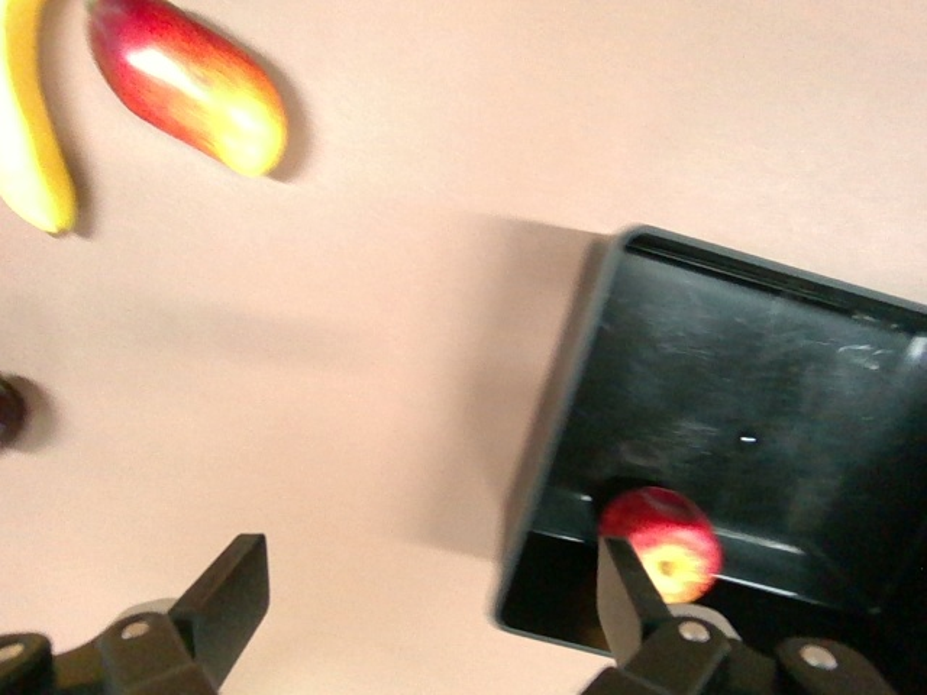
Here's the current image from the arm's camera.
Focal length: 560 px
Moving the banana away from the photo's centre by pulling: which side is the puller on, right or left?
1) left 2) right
1)
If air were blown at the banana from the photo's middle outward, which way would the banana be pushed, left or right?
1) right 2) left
2)
